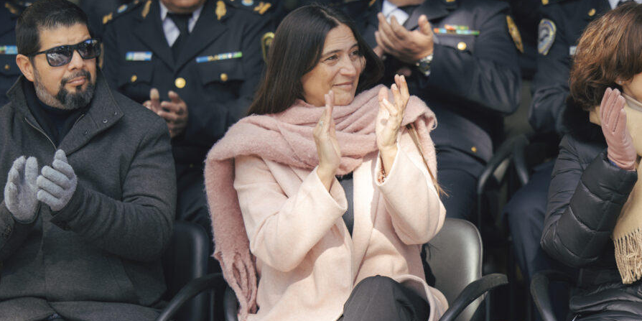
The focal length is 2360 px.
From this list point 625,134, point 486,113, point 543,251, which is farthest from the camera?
point 486,113

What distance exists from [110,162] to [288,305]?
3.27 ft

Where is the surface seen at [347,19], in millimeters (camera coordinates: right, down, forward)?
(90, -471, 7887)

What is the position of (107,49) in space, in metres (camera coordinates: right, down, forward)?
(-1.00, -0.52, 11.04)

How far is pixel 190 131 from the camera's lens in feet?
31.3

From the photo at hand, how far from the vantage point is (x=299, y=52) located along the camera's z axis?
25.6ft

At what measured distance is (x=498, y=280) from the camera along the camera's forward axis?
720 centimetres

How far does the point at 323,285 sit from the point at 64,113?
1475 mm

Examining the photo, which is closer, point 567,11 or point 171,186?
point 171,186

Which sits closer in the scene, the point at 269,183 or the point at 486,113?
the point at 269,183

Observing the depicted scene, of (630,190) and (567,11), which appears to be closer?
(630,190)

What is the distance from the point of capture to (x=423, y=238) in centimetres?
718

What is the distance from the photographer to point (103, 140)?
7.93 metres

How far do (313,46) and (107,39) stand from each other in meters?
3.46

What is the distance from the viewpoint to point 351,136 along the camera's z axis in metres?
7.53

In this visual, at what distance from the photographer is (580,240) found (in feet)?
23.4

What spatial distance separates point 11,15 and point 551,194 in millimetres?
3822

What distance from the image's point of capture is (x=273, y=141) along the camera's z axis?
7.57 metres

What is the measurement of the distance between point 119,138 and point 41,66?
14.8 inches

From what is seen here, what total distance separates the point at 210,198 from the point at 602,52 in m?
1.36

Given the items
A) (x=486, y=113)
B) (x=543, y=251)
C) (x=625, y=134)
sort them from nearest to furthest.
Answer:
(x=625, y=134) → (x=543, y=251) → (x=486, y=113)

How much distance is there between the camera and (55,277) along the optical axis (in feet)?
25.1

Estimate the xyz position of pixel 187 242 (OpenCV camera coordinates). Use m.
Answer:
(-0.45, 0.28, 7.96)
